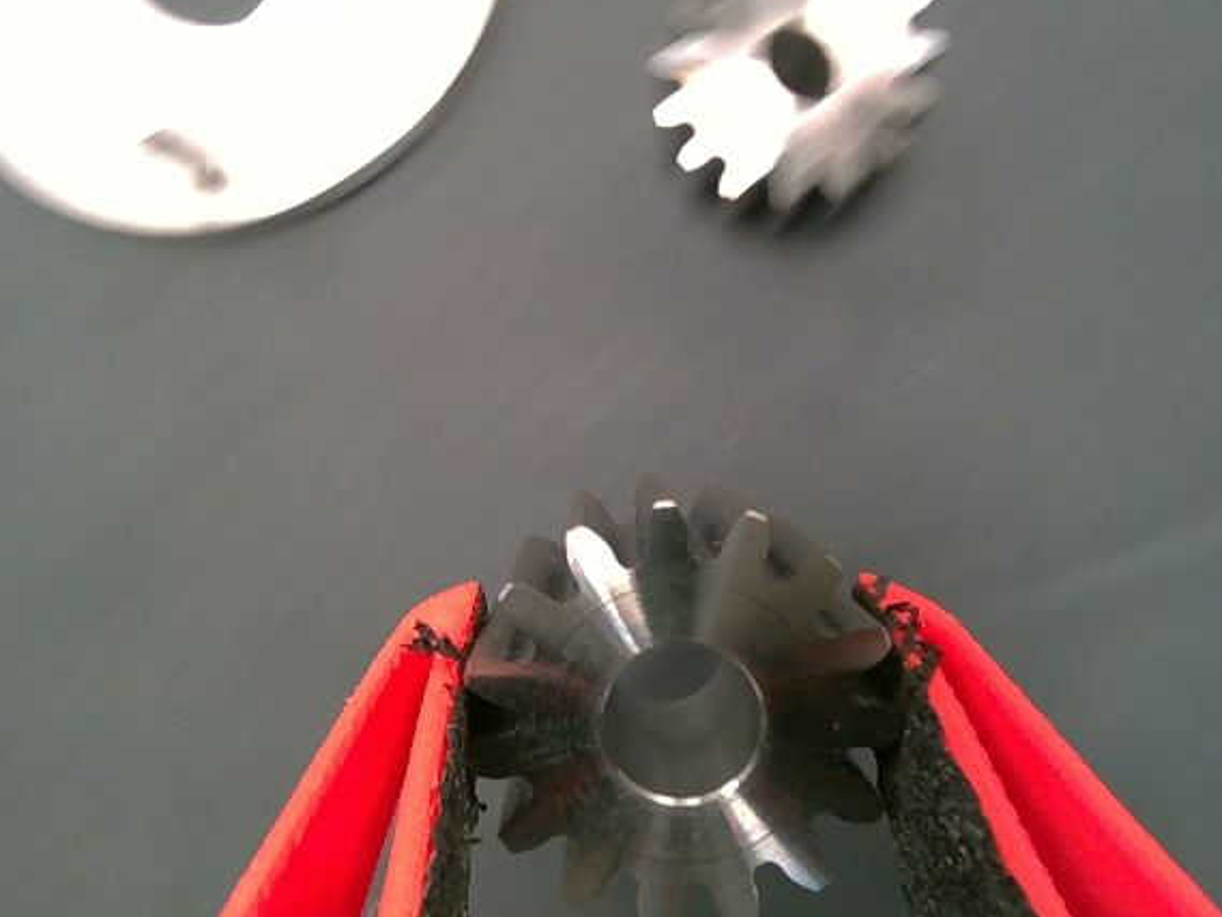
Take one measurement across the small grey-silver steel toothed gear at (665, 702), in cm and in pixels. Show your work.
True span: about 4.3 cm
Opposite edges: (490, 615), (880, 810)
Span in pixels = sqrt((880 - 490)^2 + (810 - 615)^2) = 436 px
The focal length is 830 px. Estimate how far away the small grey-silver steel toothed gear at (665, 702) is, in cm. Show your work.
Depth = focal length * true span / span in pixels = 830 * 4.3 / 436 = 8.2 cm
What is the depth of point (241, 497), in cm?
18.9
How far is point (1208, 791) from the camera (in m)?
0.17
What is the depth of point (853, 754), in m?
0.08
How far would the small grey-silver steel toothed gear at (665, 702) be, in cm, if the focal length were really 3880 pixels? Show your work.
Depth = focal length * true span / span in pixels = 3880 * 4.3 / 436 = 38.3 cm
